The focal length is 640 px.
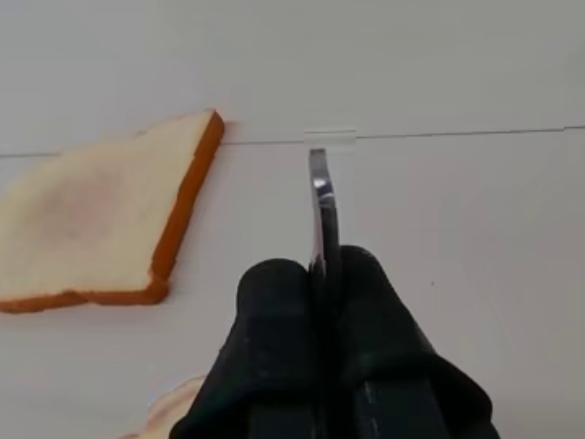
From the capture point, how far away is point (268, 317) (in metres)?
0.08

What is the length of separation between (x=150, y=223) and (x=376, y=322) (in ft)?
0.71

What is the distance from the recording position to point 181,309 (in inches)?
9.91

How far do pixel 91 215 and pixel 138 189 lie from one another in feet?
0.09

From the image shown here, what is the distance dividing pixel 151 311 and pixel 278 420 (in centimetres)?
20.4

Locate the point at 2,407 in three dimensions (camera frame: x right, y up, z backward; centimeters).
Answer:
(-11.9, -7.7, -25.4)

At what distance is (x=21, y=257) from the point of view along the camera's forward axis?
0.30 m

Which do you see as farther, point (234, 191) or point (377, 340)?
point (234, 191)

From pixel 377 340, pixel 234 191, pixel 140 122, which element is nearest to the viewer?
pixel 377 340

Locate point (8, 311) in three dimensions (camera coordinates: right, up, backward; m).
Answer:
(-0.134, -0.043, -0.294)

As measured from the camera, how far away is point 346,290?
8.2 cm

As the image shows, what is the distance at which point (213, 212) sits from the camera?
286mm

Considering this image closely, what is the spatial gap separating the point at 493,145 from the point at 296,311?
19.0 cm

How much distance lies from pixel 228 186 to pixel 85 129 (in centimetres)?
14.6

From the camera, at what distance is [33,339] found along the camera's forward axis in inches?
10.86

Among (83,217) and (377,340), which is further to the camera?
(83,217)

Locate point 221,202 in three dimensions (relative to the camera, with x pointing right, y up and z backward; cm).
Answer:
(-3.2, 0.8, -28.8)

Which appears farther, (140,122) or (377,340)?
(140,122)

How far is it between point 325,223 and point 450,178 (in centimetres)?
17.2

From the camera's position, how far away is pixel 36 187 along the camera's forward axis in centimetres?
34.2

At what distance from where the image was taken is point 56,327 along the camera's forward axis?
275 mm

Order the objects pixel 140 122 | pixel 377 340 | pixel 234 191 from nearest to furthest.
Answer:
1. pixel 377 340
2. pixel 234 191
3. pixel 140 122

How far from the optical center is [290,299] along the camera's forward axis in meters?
0.08
